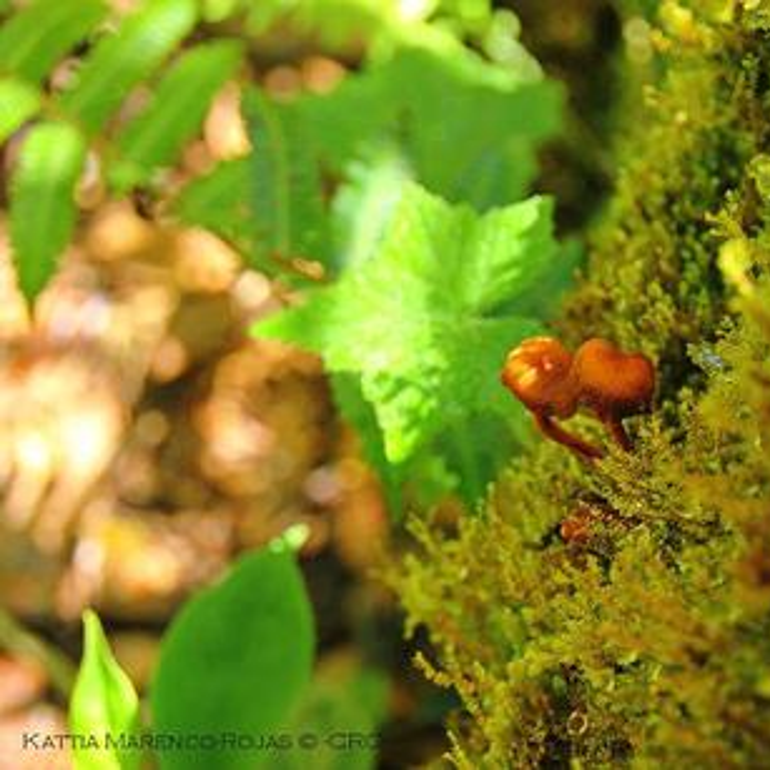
Q1. How much is the width of the serrated leaf @ (430, 314)?
A: 3.9 cm B: 5.5 cm
A1. A

Q2. Grasp planning: width of the mushroom cap @ (543, 377)?
A2. 1.1 cm

Q3. Camera-to-mushroom stem @ (565, 437) range?
A: 41.4 cm B: 24.8 cm
A3. B

